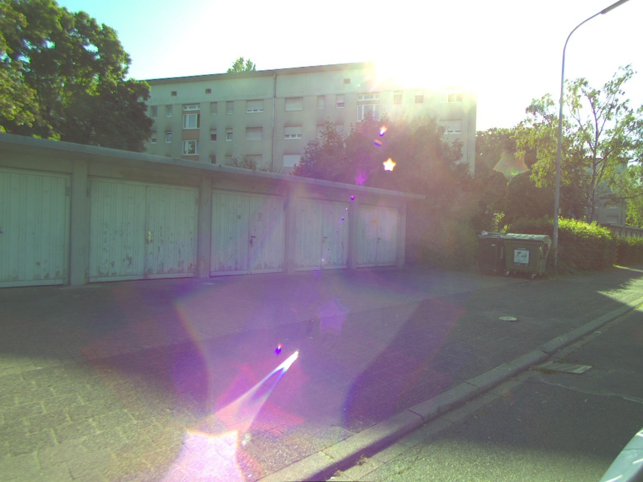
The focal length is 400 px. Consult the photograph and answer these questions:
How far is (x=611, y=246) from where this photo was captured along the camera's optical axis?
1825 centimetres

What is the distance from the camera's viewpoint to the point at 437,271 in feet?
46.4

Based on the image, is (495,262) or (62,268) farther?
(495,262)

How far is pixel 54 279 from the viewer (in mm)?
8433

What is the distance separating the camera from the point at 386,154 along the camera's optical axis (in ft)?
51.0

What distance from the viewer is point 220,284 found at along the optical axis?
30.9ft

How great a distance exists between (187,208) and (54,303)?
4002mm

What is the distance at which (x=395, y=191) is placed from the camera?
14.2 meters

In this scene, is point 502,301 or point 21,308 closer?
point 21,308

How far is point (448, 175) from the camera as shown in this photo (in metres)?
16.6

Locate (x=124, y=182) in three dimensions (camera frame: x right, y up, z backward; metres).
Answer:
(-4.51, 1.31, -9.25)

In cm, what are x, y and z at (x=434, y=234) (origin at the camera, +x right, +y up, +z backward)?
(437, 25, -1534)

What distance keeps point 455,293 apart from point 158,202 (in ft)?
24.3

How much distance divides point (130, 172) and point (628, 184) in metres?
41.6

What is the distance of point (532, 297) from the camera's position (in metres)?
9.35

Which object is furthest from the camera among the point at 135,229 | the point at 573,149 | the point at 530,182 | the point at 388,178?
the point at 530,182

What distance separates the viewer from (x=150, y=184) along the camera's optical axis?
31.6 ft

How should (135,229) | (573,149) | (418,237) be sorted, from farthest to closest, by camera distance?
(573,149)
(418,237)
(135,229)

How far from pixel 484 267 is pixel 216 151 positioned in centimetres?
3337

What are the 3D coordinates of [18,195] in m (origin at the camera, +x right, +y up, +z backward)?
(-5.98, 0.88, -8.00)

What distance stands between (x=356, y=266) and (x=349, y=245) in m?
0.77

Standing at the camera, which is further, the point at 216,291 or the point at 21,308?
the point at 216,291

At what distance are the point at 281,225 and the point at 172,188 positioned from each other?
3.45 metres
